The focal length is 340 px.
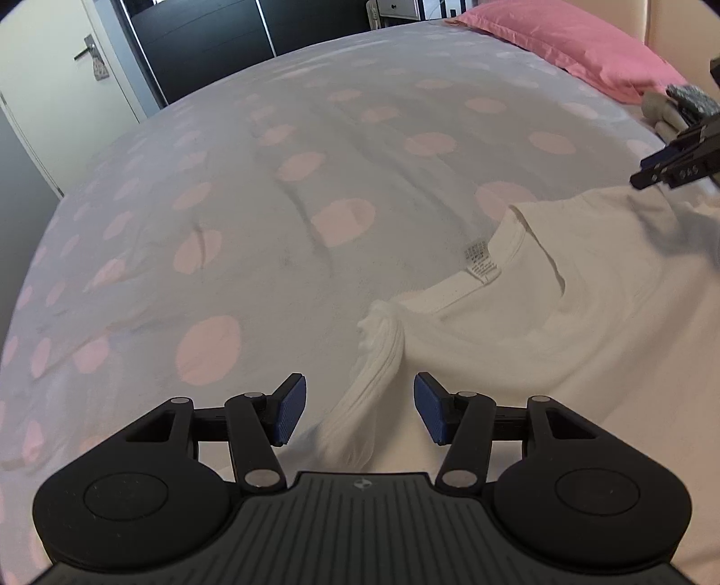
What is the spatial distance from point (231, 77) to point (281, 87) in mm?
446

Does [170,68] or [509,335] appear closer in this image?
[509,335]

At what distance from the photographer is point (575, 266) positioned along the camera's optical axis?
248 mm

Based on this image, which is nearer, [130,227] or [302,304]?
[302,304]

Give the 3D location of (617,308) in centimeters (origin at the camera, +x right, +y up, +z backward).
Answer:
(20.8, -0.5, -21.6)

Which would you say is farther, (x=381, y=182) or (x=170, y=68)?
(x=170, y=68)

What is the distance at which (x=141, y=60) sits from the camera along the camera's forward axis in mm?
1283

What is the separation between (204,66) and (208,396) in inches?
84.97

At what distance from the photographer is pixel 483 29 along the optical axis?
2.617 feet

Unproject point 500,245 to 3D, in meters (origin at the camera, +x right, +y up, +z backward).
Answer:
(0.122, 0.049, -0.276)

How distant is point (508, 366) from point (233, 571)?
20.0cm

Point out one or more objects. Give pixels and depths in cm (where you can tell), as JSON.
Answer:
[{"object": "door", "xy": [67, 90]}, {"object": "white T-shirt", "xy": [562, 341], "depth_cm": 20.9}, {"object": "pink pillow", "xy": [585, 45]}]

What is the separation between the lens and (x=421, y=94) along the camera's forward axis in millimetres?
518

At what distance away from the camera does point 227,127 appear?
58.8 cm

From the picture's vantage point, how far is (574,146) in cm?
36.8

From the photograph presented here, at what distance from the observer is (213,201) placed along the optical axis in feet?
1.354

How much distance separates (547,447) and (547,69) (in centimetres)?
88.9

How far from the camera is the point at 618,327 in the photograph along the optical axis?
0.673ft
